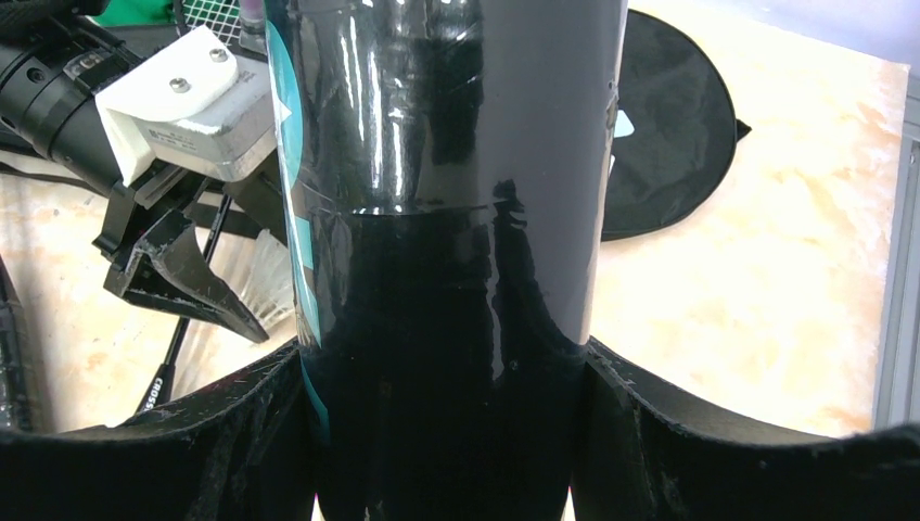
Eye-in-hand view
Which image direction, left or right, takes a centred tool away from the white feather shuttlecock?
Right.

If the white feather shuttlecock tows the tube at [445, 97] behind it, which way is the pair heading in the image, left or right?
Left.

